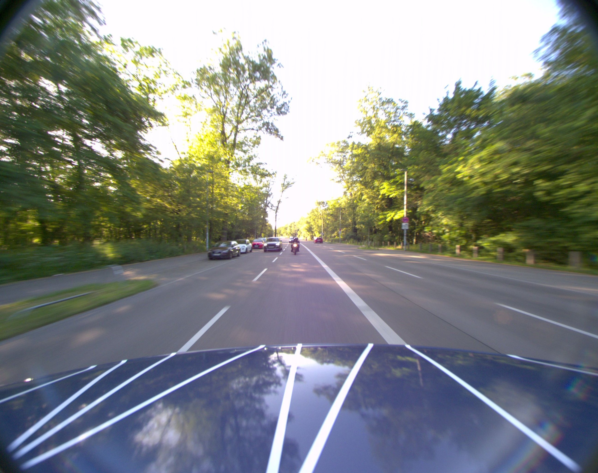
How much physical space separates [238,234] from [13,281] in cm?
3218

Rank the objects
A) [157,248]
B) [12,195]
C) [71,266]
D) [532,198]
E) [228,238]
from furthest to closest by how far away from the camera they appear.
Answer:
[228,238], [157,248], [532,198], [71,266], [12,195]

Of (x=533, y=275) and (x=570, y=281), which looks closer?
(x=570, y=281)

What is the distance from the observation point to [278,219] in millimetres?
75697

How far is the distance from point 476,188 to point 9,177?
2102 cm

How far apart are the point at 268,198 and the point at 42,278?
214 feet

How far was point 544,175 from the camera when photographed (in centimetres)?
1149

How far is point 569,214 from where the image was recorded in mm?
9450

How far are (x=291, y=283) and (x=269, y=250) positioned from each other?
1591 cm

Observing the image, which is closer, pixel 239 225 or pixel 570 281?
pixel 570 281

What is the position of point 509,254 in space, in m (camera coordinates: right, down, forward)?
(14.73, 1.10, 14.77)

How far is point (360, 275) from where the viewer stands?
28.4ft

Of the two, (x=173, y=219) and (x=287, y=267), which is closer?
(x=287, y=267)

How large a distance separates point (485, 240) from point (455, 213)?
12.6ft

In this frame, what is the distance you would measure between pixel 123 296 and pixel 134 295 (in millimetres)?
275

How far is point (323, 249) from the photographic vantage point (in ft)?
83.0

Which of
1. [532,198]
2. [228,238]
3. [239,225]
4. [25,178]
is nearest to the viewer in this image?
[25,178]

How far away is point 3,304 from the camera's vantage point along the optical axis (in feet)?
18.4

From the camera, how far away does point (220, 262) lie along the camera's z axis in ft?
49.8

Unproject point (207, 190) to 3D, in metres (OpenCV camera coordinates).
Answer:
(-9.59, -4.97, 21.82)

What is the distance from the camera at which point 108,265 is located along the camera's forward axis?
431 inches

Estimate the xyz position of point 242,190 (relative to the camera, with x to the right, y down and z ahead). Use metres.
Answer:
(-7.76, -6.41, 28.06)

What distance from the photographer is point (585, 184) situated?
8308 millimetres
